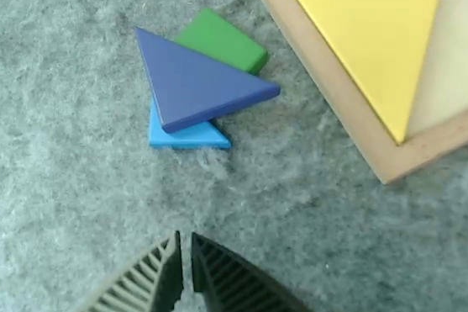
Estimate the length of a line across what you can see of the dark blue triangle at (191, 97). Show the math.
Physical span ≈ 2.9 cm
Endpoints: (179, 130), (208, 57)
Apparent span = √((208 - 179)² + (130 - 57)²) = 79 px
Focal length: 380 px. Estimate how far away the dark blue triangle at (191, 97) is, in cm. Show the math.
Distance from the camera = focal length × physical span / apparent span = 380 × 2.9 / 79 = 13.9 cm
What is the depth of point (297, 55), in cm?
15.6
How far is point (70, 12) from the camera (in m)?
0.185
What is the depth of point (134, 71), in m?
0.171
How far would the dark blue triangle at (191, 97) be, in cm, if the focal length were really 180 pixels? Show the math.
Distance from the camera = focal length × physical span / apparent span = 180 × 2.9 / 79 = 6.6 cm
